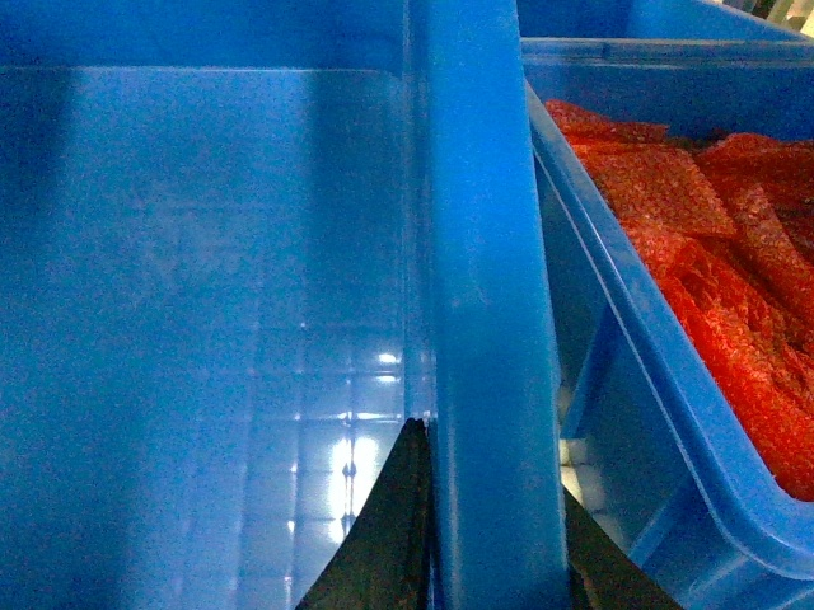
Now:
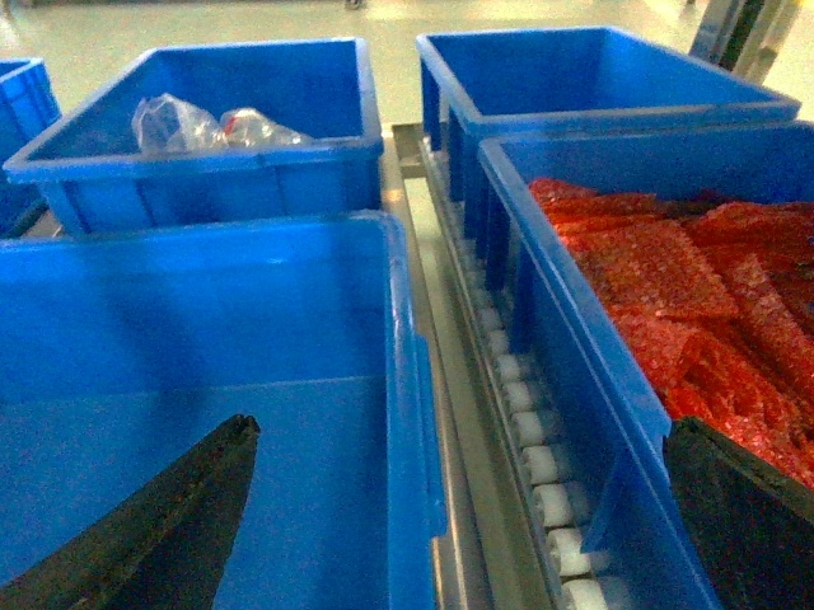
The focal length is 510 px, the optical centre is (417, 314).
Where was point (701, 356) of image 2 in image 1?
[694, 265]
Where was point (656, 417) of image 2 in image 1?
[637, 273]
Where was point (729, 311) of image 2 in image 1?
[727, 232]
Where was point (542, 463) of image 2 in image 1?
hidden
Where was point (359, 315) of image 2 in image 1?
hidden
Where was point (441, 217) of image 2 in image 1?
hidden
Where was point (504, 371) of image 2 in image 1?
hidden
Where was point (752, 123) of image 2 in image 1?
[774, 62]
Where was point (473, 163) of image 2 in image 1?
hidden
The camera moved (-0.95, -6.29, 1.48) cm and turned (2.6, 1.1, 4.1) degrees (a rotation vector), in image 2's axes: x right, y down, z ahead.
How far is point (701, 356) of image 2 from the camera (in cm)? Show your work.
In image 1: (694, 265)
Lens distortion: small
Without the rotation = (694, 265) rotated by (-2.6, -1.1, -4.1) degrees = (677, 270)
Shift in y = 270 − 356 = -86 px
Pixels from centre = 270 − 314 = -44 px
Depth = (focal length × move down − pixels from centre × move ahead) / shift = (510 × (-6.29) − (-44) × 1.48) / (-86) = (-3207.9 − (-65.12)) / (-86) = -3142.78 / (-86) = 36.5 cm
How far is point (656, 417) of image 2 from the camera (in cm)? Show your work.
In image 1: (637, 273)
Lens distortion: small
Without the rotation = (637, 273) rotated by (-2.6, -1.1, -4.1) degrees = (622, 281)
Shift in y = 281 − 417 = -136 px
Pixels from centre = 281 − 314 = -33 px
Depth = (focal length × move down − pixels from centre × move ahead) / shift = (510 × (-6.29) − (-33) × 1.48) / (-136) = (-3207.9 − (-48.84)) / (-136) = -3159.06 / (-136) = 23.2 cm
